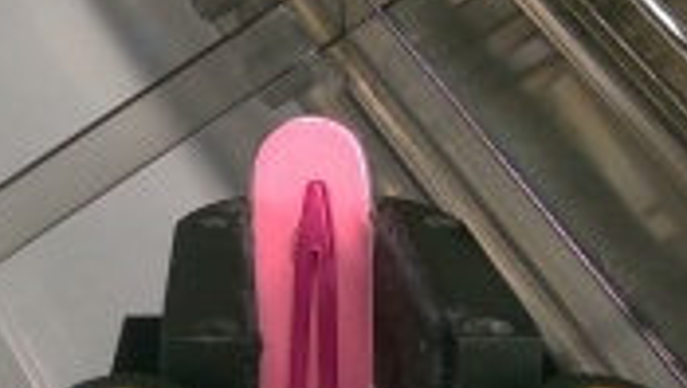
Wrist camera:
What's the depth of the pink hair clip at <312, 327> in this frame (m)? 0.097
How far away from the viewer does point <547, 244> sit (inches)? 7.3
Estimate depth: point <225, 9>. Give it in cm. 20.2
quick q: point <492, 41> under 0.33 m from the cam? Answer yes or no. yes
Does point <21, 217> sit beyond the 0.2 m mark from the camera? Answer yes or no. no
